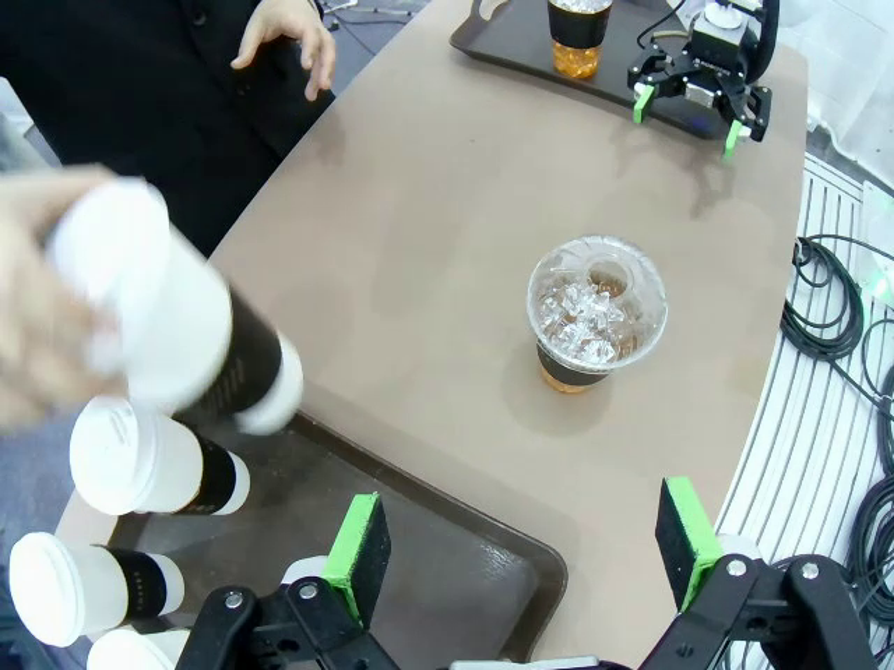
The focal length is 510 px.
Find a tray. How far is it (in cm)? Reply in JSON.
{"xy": [472, 589], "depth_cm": 38.9}
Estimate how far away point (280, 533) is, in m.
0.42
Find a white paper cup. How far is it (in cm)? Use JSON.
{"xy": [73, 592], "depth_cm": 25.4}
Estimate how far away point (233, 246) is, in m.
0.54
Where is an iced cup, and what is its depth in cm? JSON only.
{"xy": [597, 303], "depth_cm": 30.8}
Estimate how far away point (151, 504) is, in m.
0.29
